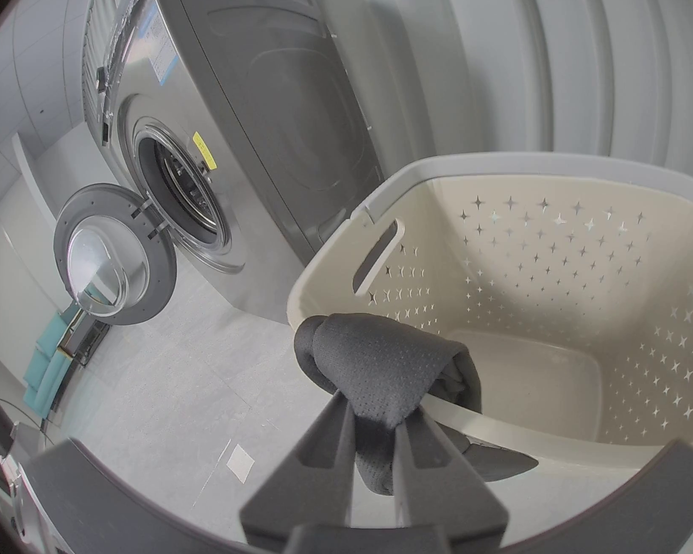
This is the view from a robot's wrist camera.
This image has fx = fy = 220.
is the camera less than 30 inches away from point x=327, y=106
yes
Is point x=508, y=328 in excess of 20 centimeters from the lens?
yes
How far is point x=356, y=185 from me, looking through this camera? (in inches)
18.5 inches
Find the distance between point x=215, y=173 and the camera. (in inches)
11.0 inches
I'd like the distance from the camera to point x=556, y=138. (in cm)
35.1 centimeters
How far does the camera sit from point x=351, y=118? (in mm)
439 millimeters
